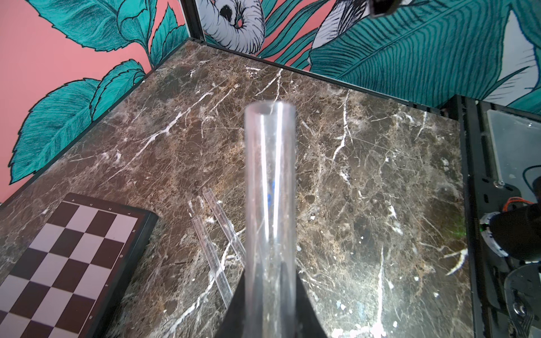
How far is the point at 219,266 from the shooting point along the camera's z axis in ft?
0.914

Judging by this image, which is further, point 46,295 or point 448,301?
point 448,301

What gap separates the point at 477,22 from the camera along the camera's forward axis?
1.154 feet

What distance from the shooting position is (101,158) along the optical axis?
364mm

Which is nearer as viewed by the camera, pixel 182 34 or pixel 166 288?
pixel 166 288

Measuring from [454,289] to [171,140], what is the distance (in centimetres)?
51.7

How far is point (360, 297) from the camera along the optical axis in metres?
0.261

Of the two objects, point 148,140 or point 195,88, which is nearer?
point 148,140

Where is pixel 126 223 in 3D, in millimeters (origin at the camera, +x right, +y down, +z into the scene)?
(-204, 82, 278)

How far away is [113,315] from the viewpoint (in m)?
0.249

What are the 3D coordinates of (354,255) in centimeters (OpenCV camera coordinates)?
(13.4, 13.0, 28.6)

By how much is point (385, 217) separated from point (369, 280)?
9.9 cm

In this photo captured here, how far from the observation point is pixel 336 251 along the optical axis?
28.9 centimetres

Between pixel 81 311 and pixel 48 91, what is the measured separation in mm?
370

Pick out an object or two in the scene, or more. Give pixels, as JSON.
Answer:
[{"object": "clear test tube", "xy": [269, 189]}]

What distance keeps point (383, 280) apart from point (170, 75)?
0.591 meters

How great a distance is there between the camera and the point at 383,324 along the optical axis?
0.812 ft

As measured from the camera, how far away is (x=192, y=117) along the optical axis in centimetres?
41.6
